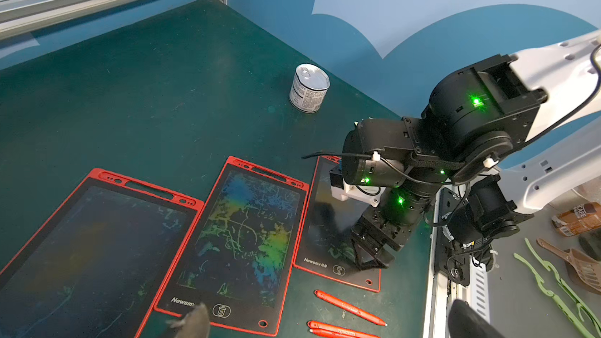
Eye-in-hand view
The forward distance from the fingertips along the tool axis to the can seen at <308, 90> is 42.9 cm.
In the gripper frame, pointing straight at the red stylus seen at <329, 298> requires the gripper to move down.
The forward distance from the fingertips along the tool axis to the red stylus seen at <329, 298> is 16.3 cm.
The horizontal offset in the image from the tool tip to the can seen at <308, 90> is 4.1 cm to the left.
